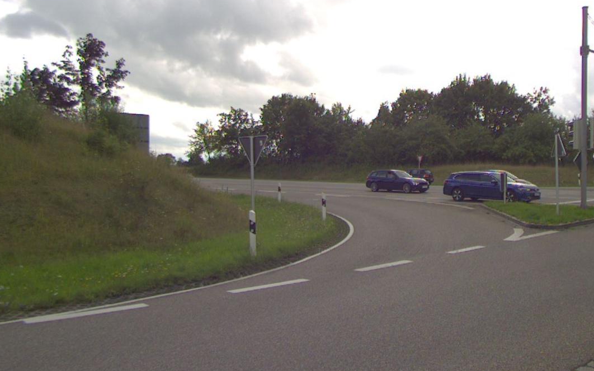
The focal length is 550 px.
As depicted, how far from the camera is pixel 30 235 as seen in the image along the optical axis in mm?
12035

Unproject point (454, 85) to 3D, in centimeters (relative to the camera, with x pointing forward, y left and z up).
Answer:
(7548, -2193, 1334)

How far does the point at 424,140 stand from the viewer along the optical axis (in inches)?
2411

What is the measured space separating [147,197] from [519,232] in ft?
35.3

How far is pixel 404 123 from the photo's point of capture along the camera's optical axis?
63612mm

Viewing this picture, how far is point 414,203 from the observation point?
2448cm

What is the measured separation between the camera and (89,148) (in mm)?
18302

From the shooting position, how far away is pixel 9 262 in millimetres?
10575

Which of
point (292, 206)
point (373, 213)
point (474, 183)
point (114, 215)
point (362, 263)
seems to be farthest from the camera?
point (474, 183)

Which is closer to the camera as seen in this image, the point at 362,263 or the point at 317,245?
the point at 362,263

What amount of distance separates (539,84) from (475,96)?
9.60 meters

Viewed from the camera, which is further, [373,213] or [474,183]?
[474,183]

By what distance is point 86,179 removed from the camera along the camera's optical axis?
15.8 metres

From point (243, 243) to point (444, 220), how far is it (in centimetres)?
797

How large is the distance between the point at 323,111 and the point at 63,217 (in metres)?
62.1

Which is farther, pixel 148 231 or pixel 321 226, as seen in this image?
pixel 321 226

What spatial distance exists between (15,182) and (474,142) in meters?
59.6

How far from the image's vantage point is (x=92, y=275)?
9926mm

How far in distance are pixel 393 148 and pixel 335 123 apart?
455 inches

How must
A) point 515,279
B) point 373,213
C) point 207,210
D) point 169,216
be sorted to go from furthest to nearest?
point 373,213 → point 207,210 → point 169,216 → point 515,279

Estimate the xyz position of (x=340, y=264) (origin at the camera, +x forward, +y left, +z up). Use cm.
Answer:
(1065, -87, -146)

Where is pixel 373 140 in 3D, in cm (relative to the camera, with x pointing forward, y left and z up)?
(6639, -932, 523)

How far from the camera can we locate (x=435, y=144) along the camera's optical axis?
61.9 m
